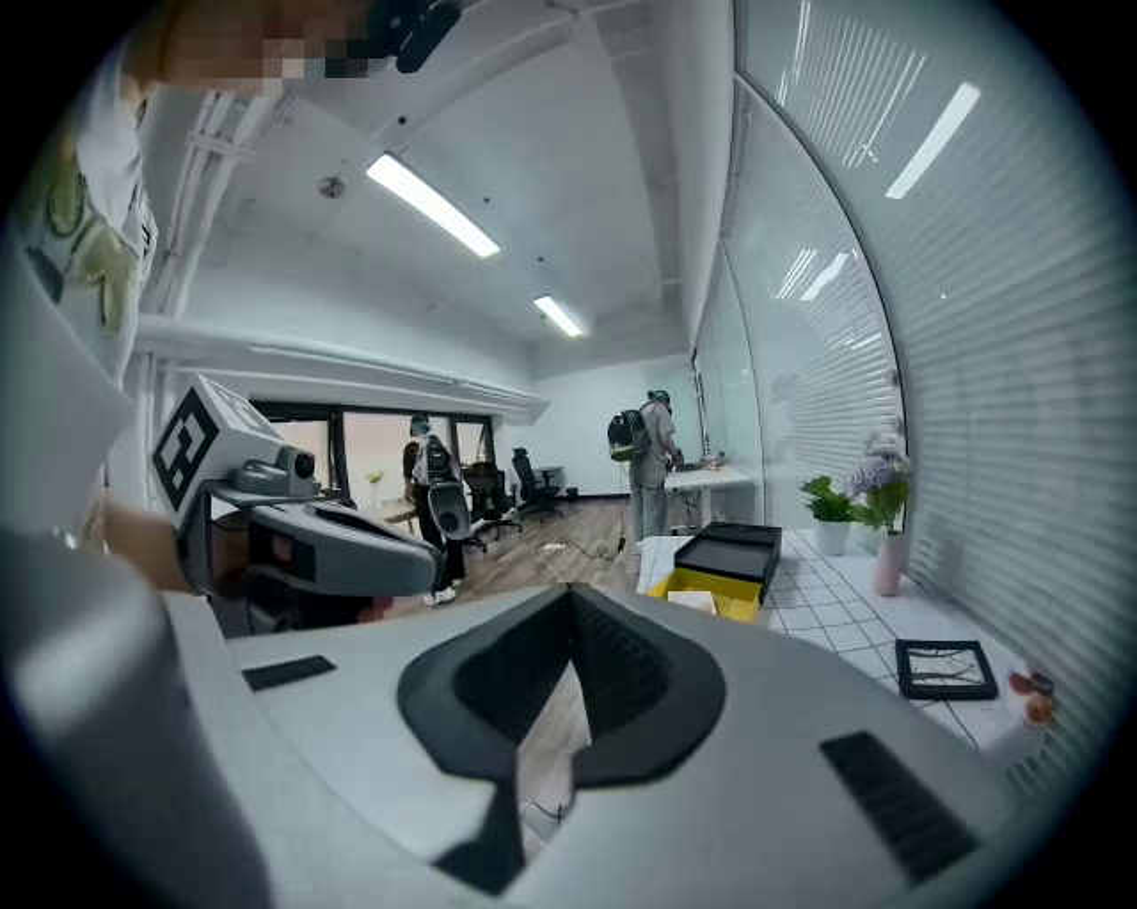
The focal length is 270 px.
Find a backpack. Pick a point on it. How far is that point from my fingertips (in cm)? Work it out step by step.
Where the fingertips would meet: pixel (556, 580), depth ≈ 10.7 cm
Backpack: pixel (629, 442), depth ≈ 211.4 cm
Forward = object depth - fingertip depth = 211.4 - 10.7 = 200.7 cm
Right of the fingertips ≈ 46.0 cm
Down from the fingertips ≈ -14.0 cm
Total distance = √(forward² + right² + down²) = √(200.7² + 46.0² + (-14.0)²) = 206.4 cm
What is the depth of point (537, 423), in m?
5.144
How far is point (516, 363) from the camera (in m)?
4.701
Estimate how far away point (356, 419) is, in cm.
246.2
